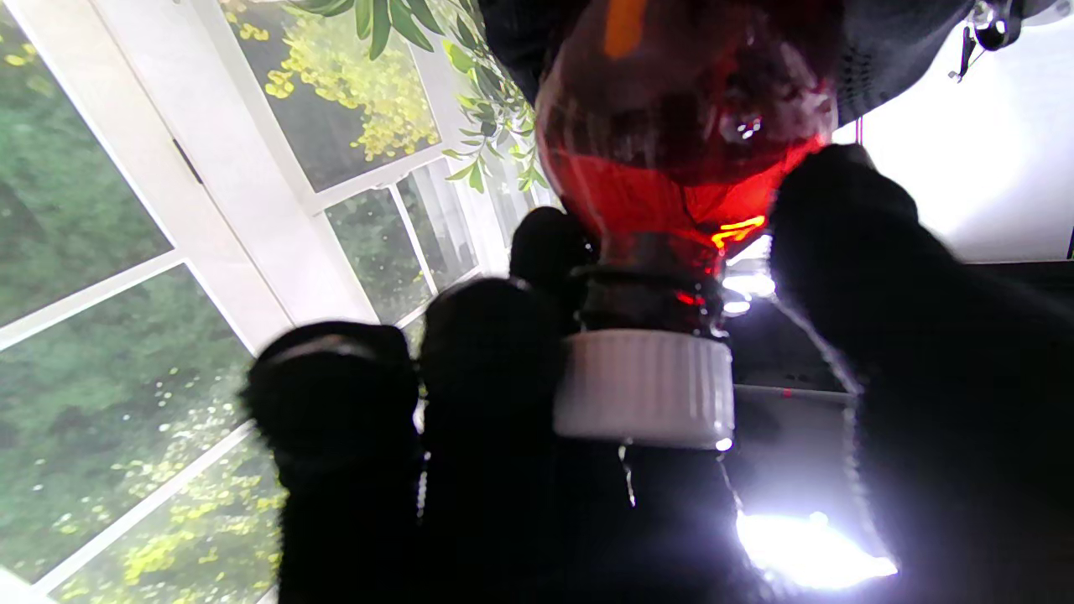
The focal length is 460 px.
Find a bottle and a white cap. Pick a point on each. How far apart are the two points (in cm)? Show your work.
Bottle: pixel (688, 95), depth ≈ 7.8 cm
White cap: pixel (647, 387), depth ≈ 7.3 cm
Offset across the image ≈ 4.9 cm
Depth offset = 7.8 - 7.3 = 0.5 cm
Distance = sqrt(offset across the image^2 + depth offset^2) = sqrt(4.9^2 + 0.5^2) = 4.9 cm
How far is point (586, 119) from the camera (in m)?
0.083
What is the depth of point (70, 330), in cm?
33.4
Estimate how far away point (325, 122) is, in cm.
47.6
